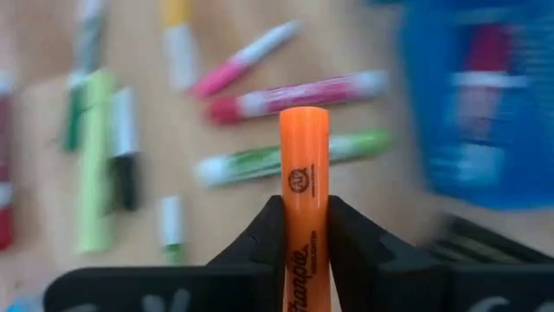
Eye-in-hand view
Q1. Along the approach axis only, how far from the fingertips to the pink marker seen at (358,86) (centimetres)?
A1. 10.0 cm

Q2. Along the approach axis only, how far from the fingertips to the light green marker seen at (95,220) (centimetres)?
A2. 5.1 cm

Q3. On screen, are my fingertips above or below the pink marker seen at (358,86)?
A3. below

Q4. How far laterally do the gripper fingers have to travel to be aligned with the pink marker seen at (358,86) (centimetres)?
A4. 4.3 cm right

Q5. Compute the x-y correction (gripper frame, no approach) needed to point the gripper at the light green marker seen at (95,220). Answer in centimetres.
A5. 12.3 cm left and 4.0 cm down

